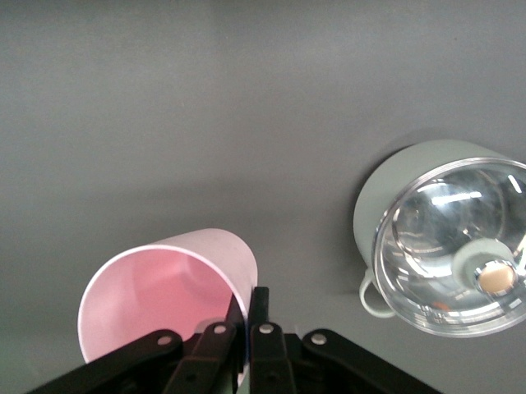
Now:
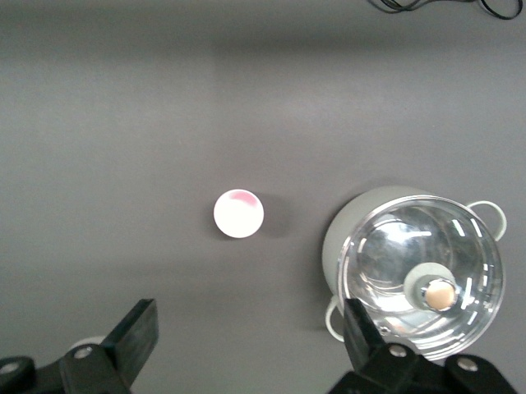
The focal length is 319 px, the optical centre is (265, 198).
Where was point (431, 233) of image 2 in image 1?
[481, 194]
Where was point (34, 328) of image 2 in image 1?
[66, 304]
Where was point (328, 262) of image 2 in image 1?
[361, 229]
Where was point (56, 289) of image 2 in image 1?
[78, 268]
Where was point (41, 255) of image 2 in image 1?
[56, 237]
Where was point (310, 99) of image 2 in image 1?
[334, 37]
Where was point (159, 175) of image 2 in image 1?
[163, 144]
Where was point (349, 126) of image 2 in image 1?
[383, 69]
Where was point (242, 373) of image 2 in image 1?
hidden
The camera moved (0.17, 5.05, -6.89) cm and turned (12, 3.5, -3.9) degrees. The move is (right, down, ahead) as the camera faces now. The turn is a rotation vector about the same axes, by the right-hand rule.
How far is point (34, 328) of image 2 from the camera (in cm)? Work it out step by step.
Match in image 1: (66, 304)
Lens distortion: small
With the camera's turn undone = (66, 304) rotated by (-12, -3.5, 3.9) degrees = (6, 375)
Parallax in y = 375 − 328 = 47 px
Pixels from centre = 375 − 198 = 177 px
Depth = (focal length × move down − pixels from centre × move ahead) ÷ parallax = (319 × 5.05 − 177 × (-6.89)) ÷ 47 = (1610.95 − (-1219.53)) ÷ 47 = 2830.48 ÷ 47 = 60.2 cm
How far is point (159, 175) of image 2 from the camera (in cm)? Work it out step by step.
Match in image 1: (163, 144)
Lens distortion: small
With the camera's turn undone = (163, 144) rotated by (-12, -3.5, 3.9) degrees = (145, 203)
Parallax in y = 203 − 175 = 28 px
Pixels from centre = 203 − 198 = 5 px
Depth = (focal length × move down − pixels from centre × move ahead) ÷ parallax = (319 × 5.05 − 5 × (-6.89)) ÷ 28 = (1610.95 − (-34.45)) ÷ 28 = 1645.4 ÷ 28 = 58.8 cm
